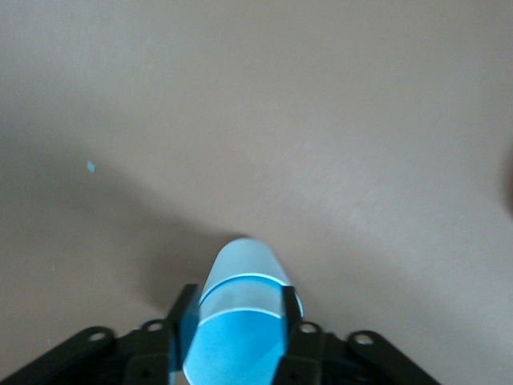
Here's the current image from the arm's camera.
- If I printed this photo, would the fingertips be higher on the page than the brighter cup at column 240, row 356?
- yes
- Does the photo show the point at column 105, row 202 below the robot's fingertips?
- no
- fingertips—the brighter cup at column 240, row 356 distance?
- ~0.9 in
